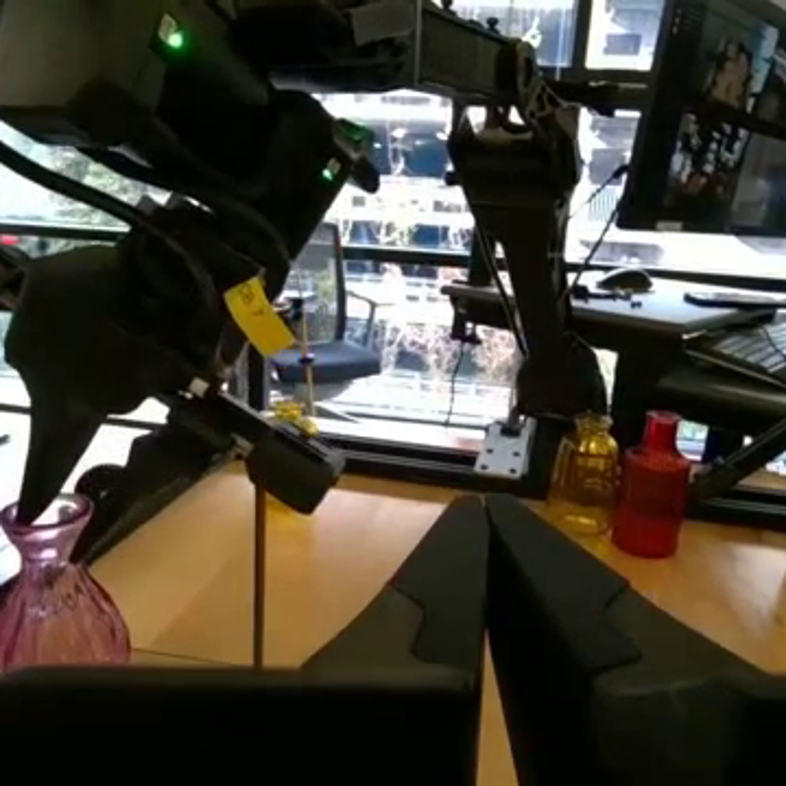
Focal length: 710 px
> Roughly how long would you say the red vase located at (651, 509) is?
0.131 metres.
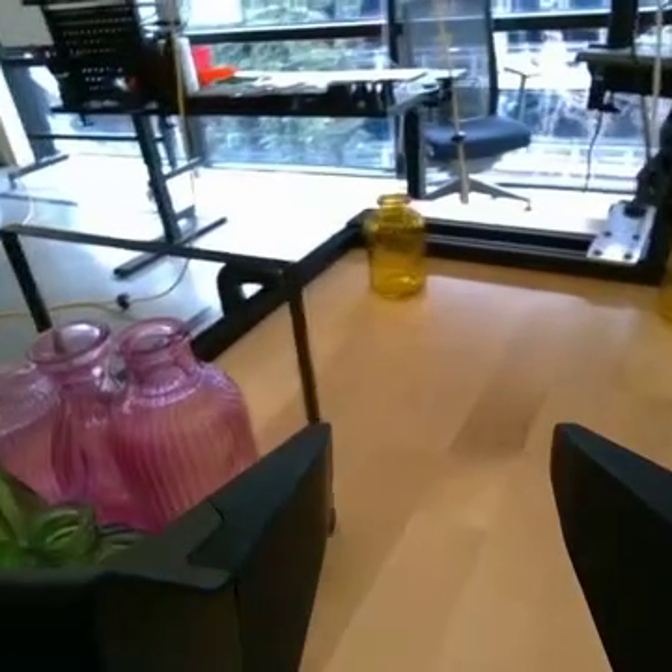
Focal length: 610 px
> Roughly how long would you say the yellow vase located at (392, 224) is?
0.103 metres.
